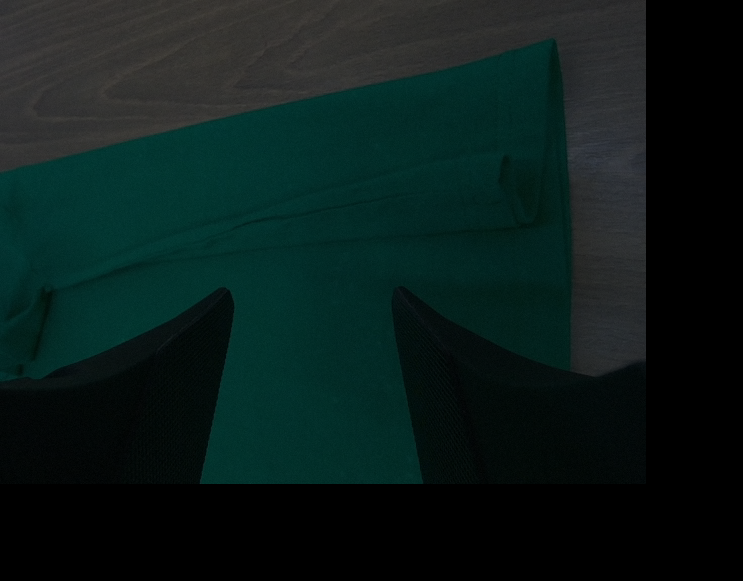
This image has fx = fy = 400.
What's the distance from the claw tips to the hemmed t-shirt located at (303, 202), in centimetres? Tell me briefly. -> Close to 8.8 cm.
